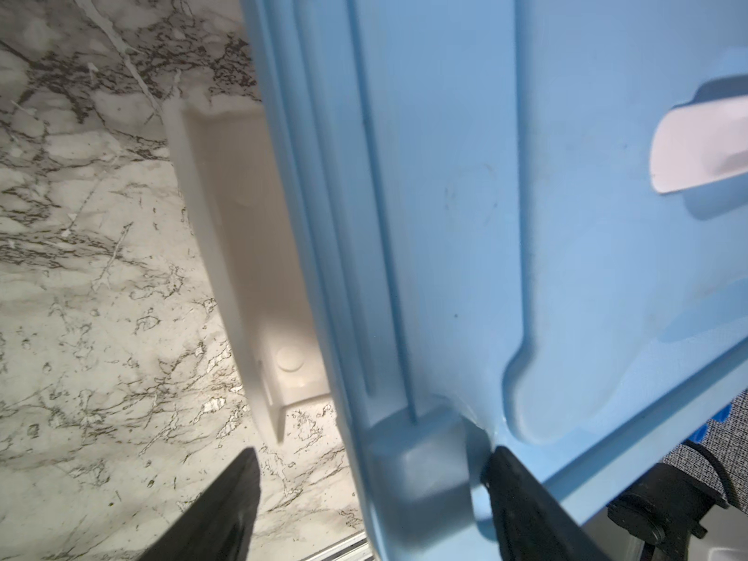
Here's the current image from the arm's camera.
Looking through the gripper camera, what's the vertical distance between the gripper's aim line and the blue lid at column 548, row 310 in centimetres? 4.3 cm up
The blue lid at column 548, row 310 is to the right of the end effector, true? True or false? true
